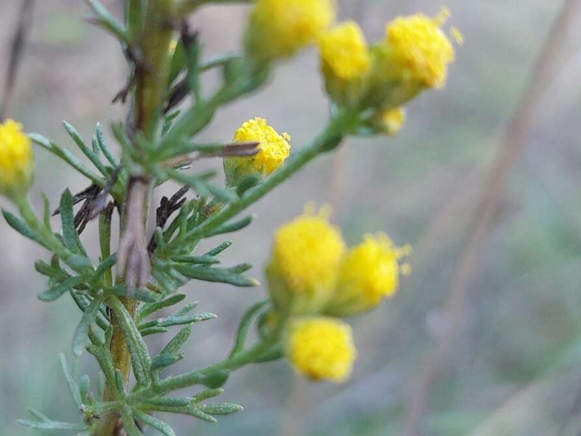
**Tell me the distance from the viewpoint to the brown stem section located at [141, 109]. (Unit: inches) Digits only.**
3.3

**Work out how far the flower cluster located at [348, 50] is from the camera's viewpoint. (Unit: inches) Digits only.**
3.4

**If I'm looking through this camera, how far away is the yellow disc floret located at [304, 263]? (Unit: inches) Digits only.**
3.5

